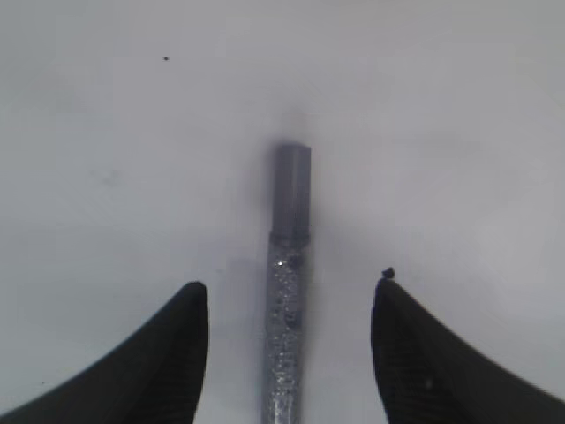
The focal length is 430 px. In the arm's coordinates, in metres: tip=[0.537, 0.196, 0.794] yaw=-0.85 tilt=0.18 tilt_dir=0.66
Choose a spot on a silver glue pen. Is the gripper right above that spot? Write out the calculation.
Silver glue pen: pixel (288, 300)
Where the gripper would land: (291, 296)
Gap right in the image ≈ -0.001 m
Gap up in the image ≈ -0.001 m
Image right, in the arm's axes = (cos(yaw), sin(yaw)) = (cos(-0.85), sin(-0.85)) = (0.660, -0.751)
Image up, in the arm's axes = (-sin(yaw), cos(yaw)) = (0.751, 0.660)
Move = gap right * image right + gap up * image up = -0.001 * (0.660, -0.751) + (-0.001) * (0.751, 0.660) = (-0.001, 0.000) m
New position = tip + move = (0.537, 0.196) + (-0.001, 0.000) = (0.536, 0.196) m
Distance to move = sqrt((-0.001)^2 + 0.000^2) = 0.001 m
Lined up (within 0.02 m)? 0.001 < 0.02, so yes
